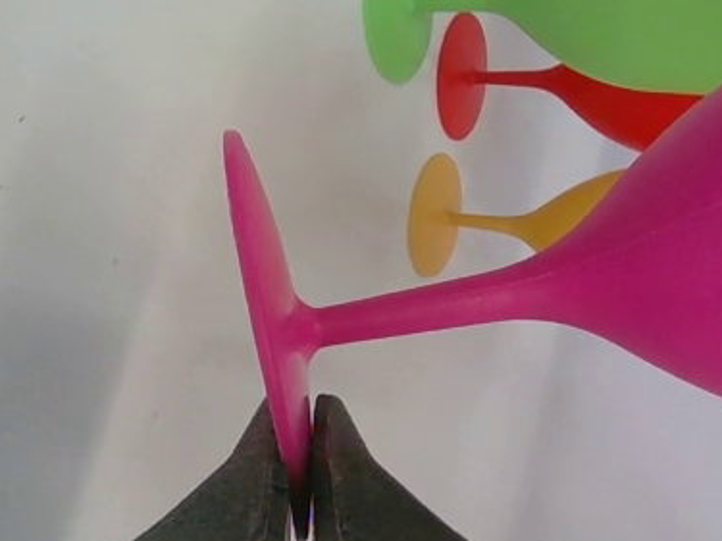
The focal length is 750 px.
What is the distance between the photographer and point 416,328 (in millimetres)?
134

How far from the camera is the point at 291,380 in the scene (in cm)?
11.7

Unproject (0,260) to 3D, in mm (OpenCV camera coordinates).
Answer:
(-101, -3, 204)

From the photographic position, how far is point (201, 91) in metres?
0.269

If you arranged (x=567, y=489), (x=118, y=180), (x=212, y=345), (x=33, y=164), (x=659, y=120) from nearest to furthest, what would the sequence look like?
(x=33, y=164)
(x=118, y=180)
(x=212, y=345)
(x=659, y=120)
(x=567, y=489)

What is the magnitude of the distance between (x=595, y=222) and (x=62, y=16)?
0.162 metres

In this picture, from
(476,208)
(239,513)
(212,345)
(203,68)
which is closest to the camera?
(239,513)

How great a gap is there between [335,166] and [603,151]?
57.1cm

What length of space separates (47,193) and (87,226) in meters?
0.018

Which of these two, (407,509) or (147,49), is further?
(147,49)

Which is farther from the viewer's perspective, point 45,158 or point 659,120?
point 659,120

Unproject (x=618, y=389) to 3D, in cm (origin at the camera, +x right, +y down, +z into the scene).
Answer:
(26.1, 12.2, 77.4)

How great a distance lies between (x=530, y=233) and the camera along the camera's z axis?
429mm

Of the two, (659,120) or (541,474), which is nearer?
(659,120)

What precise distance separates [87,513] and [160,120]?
135mm

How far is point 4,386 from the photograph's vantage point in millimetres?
210

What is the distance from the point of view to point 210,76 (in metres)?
0.272

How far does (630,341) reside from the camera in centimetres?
13.4

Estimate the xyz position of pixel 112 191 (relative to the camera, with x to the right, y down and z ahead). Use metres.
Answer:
(-0.079, -0.025, 0.237)

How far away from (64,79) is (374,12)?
0.188 m

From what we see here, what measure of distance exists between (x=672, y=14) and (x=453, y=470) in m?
0.367

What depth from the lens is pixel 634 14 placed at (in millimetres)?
308

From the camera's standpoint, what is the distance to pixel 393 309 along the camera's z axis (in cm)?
13.3
